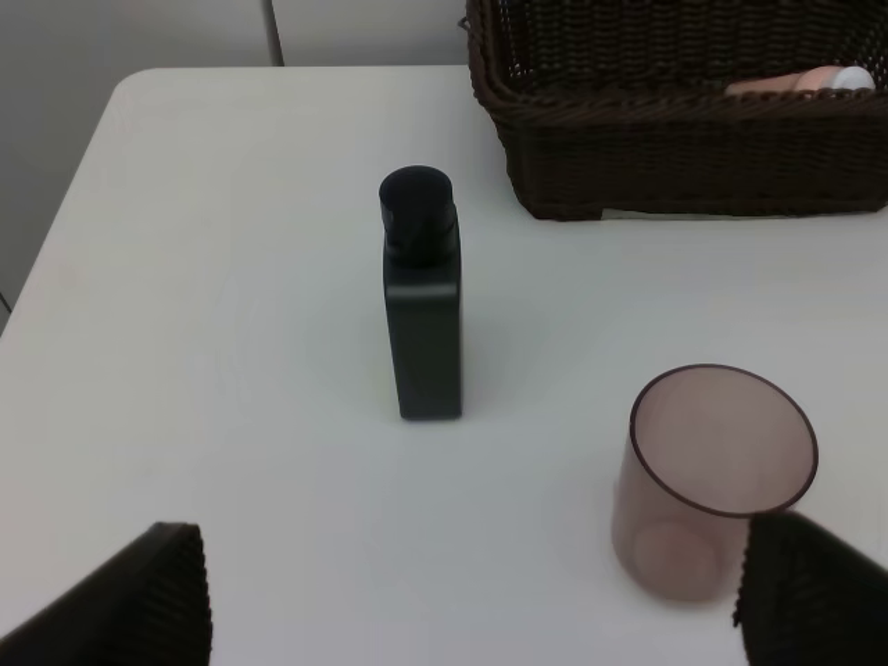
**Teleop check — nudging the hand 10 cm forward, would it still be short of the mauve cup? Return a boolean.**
True

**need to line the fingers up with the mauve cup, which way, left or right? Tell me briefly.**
Right for the mauve cup.

